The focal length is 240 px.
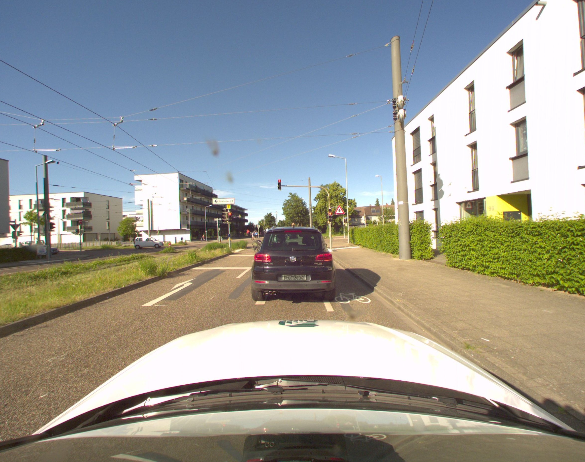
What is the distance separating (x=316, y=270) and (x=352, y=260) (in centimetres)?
685

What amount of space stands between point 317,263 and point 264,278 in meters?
1.11

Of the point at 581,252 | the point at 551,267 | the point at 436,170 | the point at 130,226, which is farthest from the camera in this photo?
the point at 130,226

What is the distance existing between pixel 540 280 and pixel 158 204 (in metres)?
64.3

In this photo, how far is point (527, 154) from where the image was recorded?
28.9 ft

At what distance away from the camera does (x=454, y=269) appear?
7646 mm

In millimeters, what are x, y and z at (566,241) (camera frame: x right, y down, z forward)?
(5204, 203, 4523)

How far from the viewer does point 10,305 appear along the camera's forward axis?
505 centimetres

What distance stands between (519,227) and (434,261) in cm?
425

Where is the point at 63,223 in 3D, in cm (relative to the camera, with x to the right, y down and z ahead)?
(-5676, -179, 6036)

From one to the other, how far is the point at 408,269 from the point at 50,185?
33.2 metres

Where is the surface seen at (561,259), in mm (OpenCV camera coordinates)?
(5312, 560, 4710)

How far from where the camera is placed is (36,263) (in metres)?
18.4

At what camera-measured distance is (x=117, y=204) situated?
2758 inches

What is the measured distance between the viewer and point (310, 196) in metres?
51.7

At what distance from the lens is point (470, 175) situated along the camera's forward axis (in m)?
11.8

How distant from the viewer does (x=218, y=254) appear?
14896 mm

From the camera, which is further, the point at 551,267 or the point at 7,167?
the point at 7,167

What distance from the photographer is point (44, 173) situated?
2422cm

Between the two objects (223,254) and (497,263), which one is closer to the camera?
(497,263)

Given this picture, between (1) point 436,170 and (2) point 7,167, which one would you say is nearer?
(1) point 436,170

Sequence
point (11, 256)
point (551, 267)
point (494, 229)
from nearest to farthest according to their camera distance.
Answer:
point (551, 267) → point (494, 229) → point (11, 256)

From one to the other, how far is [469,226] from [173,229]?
5999 centimetres
